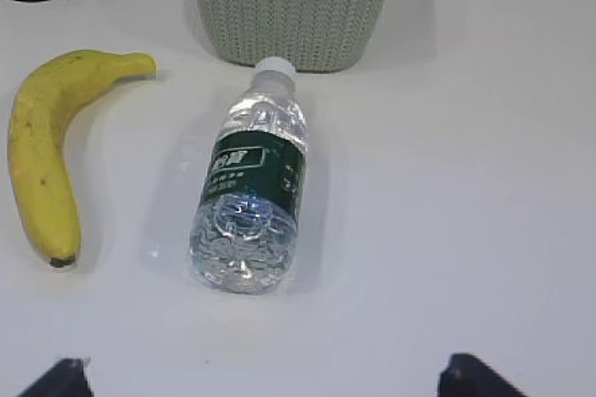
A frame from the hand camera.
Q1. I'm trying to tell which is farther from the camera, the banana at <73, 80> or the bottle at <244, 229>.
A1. banana

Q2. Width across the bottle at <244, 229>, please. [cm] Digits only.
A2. 5.6

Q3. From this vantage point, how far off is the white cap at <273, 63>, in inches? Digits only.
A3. 18.2

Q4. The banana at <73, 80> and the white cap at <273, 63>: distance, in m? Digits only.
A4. 0.140

